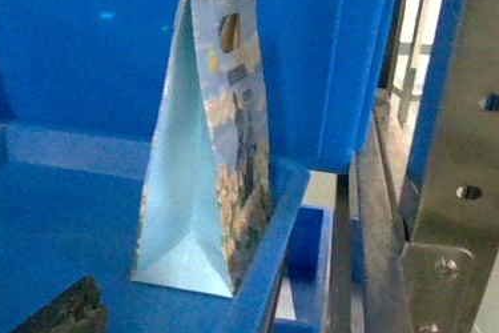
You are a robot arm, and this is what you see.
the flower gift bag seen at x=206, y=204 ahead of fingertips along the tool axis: 15.1 cm
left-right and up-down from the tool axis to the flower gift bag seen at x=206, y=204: 4.6 cm left, 7.8 cm down
